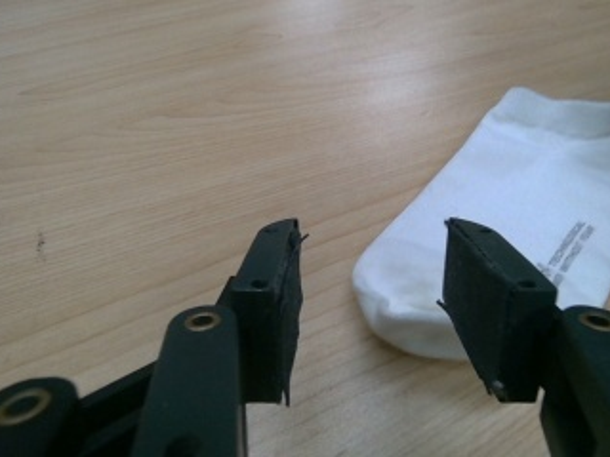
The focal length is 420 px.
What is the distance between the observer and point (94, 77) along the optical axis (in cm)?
25.2

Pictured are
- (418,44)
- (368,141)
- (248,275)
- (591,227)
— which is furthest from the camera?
(418,44)

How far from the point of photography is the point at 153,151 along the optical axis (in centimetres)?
21.0

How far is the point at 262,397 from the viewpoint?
7.7 cm

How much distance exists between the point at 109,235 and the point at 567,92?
0.246m

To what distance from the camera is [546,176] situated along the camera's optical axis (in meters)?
0.184

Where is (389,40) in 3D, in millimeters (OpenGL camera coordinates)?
(55, 121, -262)

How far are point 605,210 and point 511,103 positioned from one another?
0.245 feet

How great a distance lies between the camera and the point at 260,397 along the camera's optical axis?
0.077 m

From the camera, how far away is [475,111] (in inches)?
8.52

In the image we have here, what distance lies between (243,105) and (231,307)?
17.5cm

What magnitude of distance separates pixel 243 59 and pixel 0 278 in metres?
0.171

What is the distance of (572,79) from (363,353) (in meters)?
0.207

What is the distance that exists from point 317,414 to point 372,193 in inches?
3.80

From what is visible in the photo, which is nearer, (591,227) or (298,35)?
(591,227)

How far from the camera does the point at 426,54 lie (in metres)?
0.251

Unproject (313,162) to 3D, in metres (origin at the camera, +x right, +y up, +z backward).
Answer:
(0.004, 0.032, -0.199)

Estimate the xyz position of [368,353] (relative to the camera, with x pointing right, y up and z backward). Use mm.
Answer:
(22, -43, -142)

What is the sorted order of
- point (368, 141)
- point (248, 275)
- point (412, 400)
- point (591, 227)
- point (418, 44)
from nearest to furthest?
point (248, 275) → point (412, 400) → point (591, 227) → point (368, 141) → point (418, 44)

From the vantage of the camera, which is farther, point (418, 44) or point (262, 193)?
point (418, 44)

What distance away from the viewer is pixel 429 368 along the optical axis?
13.8 cm

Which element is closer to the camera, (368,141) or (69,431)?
(69,431)

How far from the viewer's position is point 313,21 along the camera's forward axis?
0.280 m
